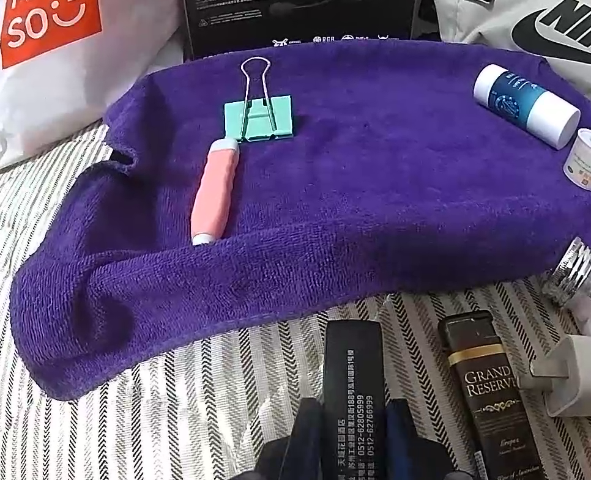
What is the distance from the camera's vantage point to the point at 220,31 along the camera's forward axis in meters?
0.30

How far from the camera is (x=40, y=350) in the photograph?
0.11 m

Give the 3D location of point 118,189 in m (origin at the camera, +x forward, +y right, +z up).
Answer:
(0.166, -0.084, 0.027)

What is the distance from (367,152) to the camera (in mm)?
209

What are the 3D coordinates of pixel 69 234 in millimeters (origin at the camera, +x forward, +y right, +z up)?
(137, -95, 7)

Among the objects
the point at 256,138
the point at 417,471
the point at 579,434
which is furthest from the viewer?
the point at 256,138

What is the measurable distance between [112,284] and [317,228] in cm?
7.4

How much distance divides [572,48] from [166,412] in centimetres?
39.0

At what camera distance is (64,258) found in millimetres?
126

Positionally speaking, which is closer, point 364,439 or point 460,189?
point 364,439

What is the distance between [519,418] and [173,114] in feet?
0.88

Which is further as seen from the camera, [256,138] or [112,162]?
[256,138]

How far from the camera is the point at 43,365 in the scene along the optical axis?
0.12 metres

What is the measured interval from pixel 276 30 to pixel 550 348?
1.080ft

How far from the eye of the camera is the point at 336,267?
0.431 ft

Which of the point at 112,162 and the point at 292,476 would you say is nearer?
the point at 292,476

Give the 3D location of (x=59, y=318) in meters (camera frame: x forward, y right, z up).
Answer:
(0.112, -0.085, -0.023)

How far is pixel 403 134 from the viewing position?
0.22 metres

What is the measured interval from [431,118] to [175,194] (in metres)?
0.17

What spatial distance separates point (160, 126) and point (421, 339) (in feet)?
0.67

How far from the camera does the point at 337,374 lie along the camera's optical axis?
11.7cm

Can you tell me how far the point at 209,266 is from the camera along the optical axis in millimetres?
125

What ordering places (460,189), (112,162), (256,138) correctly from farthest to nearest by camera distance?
(256,138)
(460,189)
(112,162)
